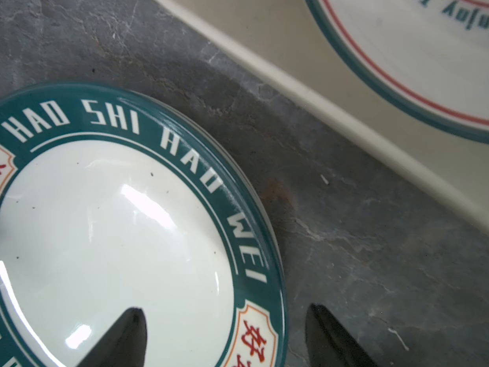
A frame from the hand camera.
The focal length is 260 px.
Measured along the approach axis, the fingertips are short of the green-rimmed plate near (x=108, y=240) by 6.0 centimetres.
Relative to my fingers, the green-rimmed plate is on my left.
